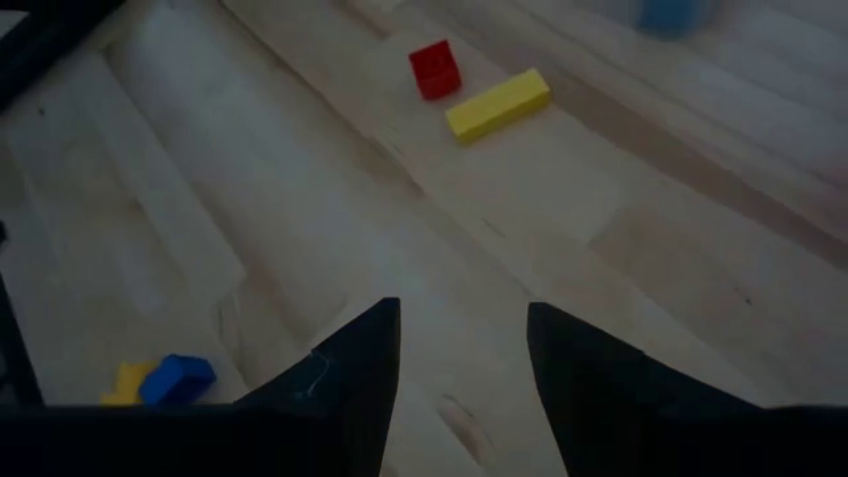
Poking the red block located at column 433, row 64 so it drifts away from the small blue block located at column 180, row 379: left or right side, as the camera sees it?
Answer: left
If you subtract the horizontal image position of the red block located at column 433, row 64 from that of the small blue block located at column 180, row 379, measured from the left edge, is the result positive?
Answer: no
